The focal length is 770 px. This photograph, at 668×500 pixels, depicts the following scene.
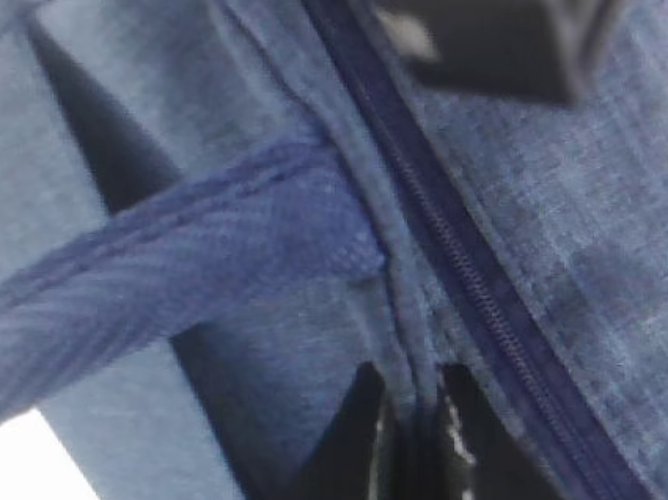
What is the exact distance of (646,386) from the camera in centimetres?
12.3

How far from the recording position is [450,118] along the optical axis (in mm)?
112

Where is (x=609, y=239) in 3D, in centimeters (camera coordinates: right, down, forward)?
(4.4, -0.2, 12.1)

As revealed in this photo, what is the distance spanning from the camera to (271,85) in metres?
0.10

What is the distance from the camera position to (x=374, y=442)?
0.09 meters

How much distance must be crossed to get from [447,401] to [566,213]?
37mm

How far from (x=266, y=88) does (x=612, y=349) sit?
6.7 cm

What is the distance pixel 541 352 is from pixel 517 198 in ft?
0.08

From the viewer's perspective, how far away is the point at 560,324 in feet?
0.39

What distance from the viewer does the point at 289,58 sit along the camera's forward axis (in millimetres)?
102

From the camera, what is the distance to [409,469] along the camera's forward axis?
0.10 meters

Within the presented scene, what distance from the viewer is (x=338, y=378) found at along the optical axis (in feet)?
0.39

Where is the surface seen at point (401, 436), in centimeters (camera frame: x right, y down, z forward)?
(0.9, 2.5, 10.3)
